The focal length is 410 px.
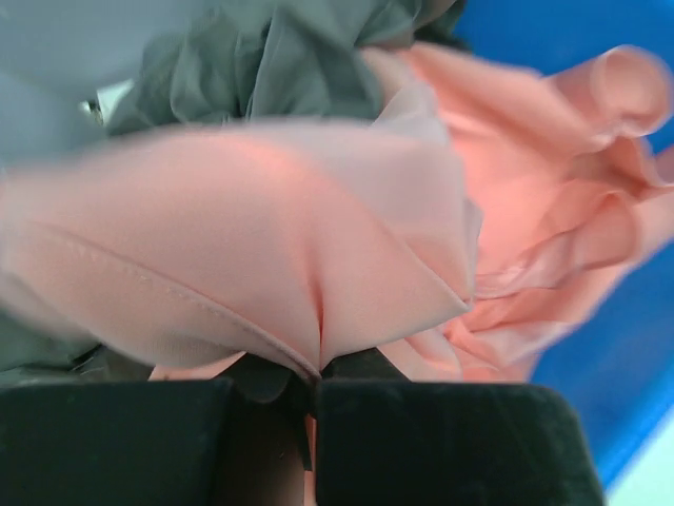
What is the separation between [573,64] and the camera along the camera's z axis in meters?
0.266

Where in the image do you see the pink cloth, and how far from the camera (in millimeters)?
[269, 200], 96 millimeters

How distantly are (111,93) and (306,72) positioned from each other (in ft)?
0.796

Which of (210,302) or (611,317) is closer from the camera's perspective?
(210,302)

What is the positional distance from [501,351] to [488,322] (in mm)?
28

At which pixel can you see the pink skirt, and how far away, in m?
[316, 265], 0.095 m

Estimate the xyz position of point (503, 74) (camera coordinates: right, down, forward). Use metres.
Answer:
(0.106, -0.120, 0.265)

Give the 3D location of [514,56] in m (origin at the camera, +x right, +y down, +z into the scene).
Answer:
(0.124, -0.143, 0.289)

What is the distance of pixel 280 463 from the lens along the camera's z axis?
61 millimetres

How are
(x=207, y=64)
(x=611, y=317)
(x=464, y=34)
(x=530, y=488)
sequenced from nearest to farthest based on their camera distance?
1. (x=530, y=488)
2. (x=207, y=64)
3. (x=611, y=317)
4. (x=464, y=34)

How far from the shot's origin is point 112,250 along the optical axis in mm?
92

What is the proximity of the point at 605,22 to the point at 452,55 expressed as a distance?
3.39 inches

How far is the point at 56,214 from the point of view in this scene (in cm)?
9.5

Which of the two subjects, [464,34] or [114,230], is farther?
[464,34]

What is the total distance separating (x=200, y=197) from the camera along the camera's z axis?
0.312ft

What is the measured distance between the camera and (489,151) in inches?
11.52

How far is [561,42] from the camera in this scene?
10.18 inches

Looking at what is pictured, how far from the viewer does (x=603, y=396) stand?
225mm

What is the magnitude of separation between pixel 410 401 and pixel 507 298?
11.73 inches
